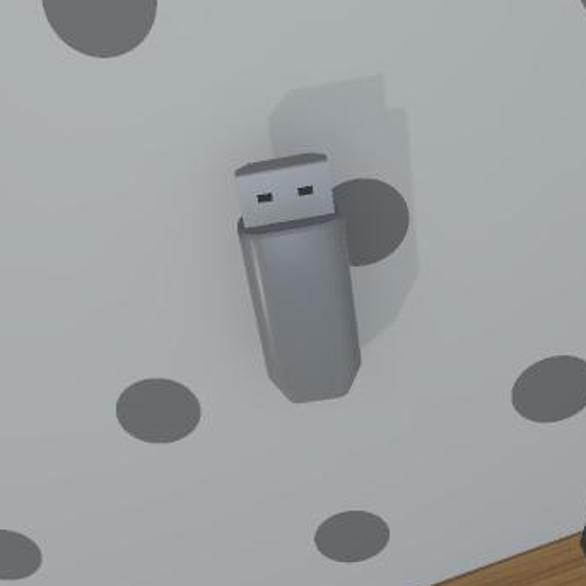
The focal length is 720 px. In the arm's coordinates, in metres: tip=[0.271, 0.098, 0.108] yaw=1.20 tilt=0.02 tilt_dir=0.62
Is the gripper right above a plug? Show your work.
Plug: pixel (299, 275)
Where the gripper would land: (235, 265)
Gap right in the image ≈ 0.010 m
Gap up in the image ≈ 0.004 m
Image right, in the arm's axes = (cos(yaw), sin(yaw)) = (cos(1.20), sin(1.20)) = (0.362, 0.932)
Image up, in the arm's axes = (-sin(yaw), cos(yaw)) = (-0.932, 0.362)
Move = gap right × image right + gap up × image up = 0.010 × (0.362, 0.932) + 0.004 × (-0.932, 0.362) = (0.000, 0.011) m
New position = tip + move = (0.271, 0.098) + (0.000, 0.011) = (0.271, 0.109) m
Distance to move = √(0.000² + 0.011²) = 0.011 m
Lined up (within 0.02 m)? 0.011 < 0.02, so yes
